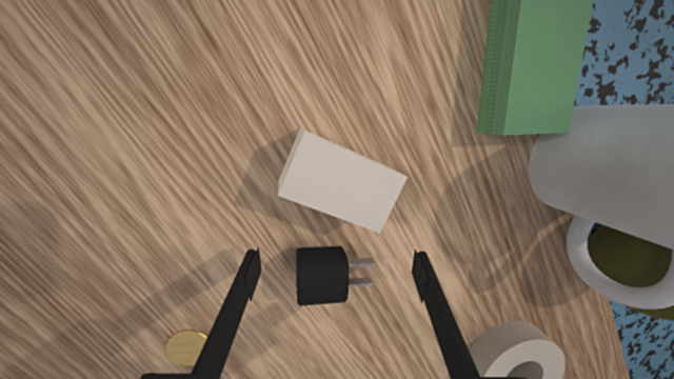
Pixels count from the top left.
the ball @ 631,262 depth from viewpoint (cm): 17
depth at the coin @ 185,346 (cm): 17
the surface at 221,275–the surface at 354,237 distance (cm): 8
